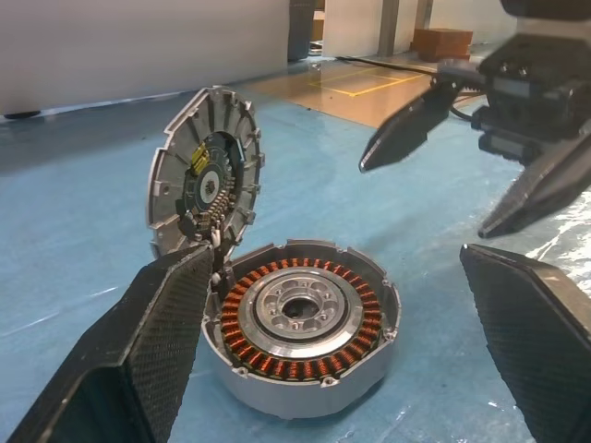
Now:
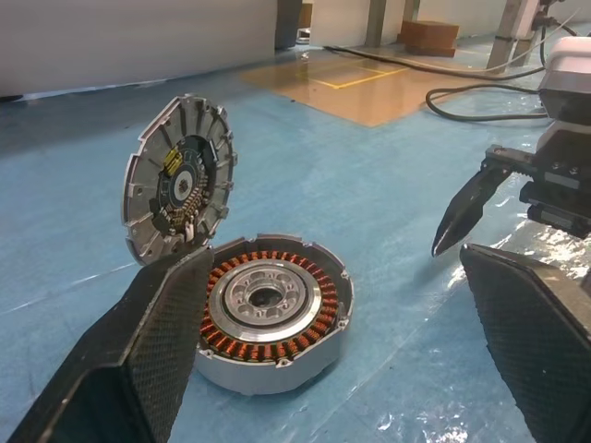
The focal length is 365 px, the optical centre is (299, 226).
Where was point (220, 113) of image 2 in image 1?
[248, 108]
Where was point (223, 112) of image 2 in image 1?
[251, 107]
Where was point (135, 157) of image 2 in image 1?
[161, 151]
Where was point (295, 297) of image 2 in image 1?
[334, 307]
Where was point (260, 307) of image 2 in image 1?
[296, 319]
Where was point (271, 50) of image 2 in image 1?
[283, 61]
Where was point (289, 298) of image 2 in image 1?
[327, 309]
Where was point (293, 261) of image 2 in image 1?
[327, 269]
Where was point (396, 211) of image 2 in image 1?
[429, 216]
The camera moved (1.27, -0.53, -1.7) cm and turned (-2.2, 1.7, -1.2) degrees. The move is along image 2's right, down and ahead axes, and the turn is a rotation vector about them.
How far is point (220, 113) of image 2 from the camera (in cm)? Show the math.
Same point in image 1: (248, 108)
Lens distortion: small
Without the rotation = (248, 108) rotated by (2.2, -1.7, 1.2) degrees = (239, 91)
Shift in y = 91 − 113 = -22 px
Pixels from centre = 91 − 226 = -135 px
Depth = (focal length × move down − pixels from centre × move ahead) / shift = (365 × (-0.53) − (-135) × (-1.7)) / (-22) = (-193.45 − 229.5) / (-22) = -422.95 / (-22) = 19.2 cm
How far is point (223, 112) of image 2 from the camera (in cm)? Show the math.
Same point in image 1: (251, 107)
Lens distortion: small
Without the rotation = (251, 107) rotated by (2.2, -1.7, 1.2) degrees = (242, 90)
Shift in y = 90 − 112 = -22 px
Pixels from centre = 90 − 226 = -136 px
Depth = (focal length × move down − pixels from centre × move ahead) / shift = (365 × (-0.53) − (-136) × (-1.7)) / (-22) = (-193.45 − 231.2) / (-22) = -424.65 / (-22) = 19.3 cm
